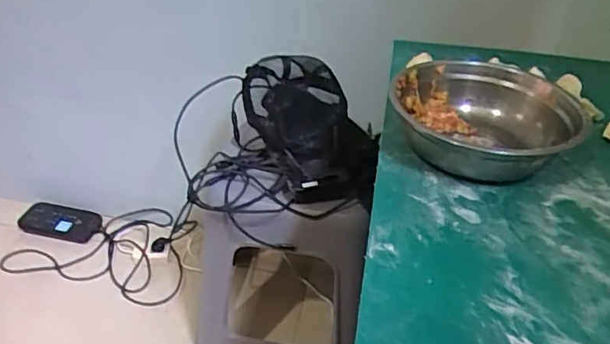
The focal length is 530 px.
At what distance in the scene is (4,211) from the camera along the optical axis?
1.456 m

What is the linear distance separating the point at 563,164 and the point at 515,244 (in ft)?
0.512

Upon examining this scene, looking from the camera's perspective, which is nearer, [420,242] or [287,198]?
[420,242]

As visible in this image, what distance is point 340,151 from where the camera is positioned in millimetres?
861

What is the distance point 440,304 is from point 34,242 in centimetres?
124.7

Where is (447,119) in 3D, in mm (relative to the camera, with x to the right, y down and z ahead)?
(166, -61, 617)

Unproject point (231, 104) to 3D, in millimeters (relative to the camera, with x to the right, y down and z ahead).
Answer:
(-134, -123, 966)

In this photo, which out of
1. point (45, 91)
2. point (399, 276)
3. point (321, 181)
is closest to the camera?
point (399, 276)

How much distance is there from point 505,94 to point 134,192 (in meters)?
1.063

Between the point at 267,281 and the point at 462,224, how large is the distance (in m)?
0.894

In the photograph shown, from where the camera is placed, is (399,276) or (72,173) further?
(72,173)

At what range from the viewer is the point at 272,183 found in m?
0.898

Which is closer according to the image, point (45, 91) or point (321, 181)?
point (321, 181)

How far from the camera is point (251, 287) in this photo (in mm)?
1322

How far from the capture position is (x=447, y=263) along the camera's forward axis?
17.64 inches

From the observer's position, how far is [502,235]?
19.02 inches

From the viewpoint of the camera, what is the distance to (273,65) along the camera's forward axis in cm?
93.9

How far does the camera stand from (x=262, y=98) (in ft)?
3.099

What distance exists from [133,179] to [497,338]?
1.172 meters

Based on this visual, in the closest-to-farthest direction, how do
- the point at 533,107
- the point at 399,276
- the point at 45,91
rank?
the point at 399,276, the point at 533,107, the point at 45,91

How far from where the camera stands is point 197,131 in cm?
103.5

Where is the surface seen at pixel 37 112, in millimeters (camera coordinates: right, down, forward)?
(-691, -153, 1355)

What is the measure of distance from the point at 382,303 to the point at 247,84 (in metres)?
0.614
